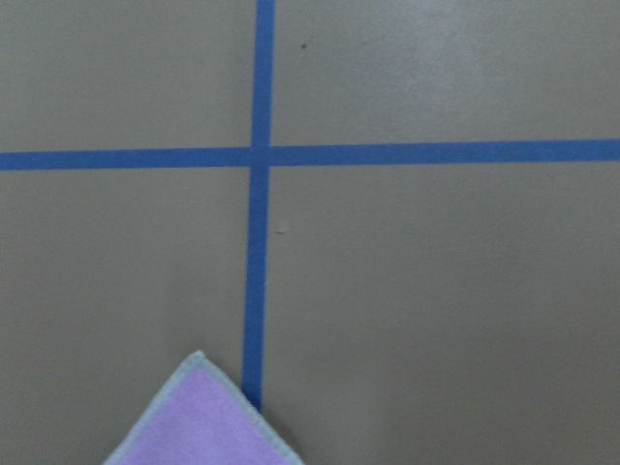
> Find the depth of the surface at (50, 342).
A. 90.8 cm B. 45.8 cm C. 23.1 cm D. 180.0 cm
C
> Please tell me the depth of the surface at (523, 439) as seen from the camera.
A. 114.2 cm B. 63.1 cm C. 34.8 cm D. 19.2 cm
D
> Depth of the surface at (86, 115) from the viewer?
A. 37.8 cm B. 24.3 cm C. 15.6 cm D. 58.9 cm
B
